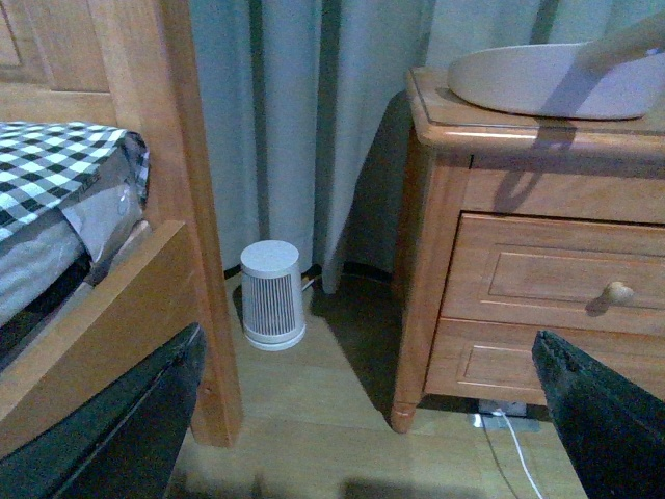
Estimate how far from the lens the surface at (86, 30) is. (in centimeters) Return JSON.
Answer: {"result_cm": 34.8}
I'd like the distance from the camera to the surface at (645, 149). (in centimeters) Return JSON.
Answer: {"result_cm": 38.3}
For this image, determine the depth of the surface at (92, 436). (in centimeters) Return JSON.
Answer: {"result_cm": 6.5}
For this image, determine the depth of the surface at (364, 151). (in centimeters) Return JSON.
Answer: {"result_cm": 81.3}
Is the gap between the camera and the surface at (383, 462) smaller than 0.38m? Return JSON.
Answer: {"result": false}
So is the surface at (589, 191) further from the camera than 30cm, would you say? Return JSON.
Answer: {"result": true}
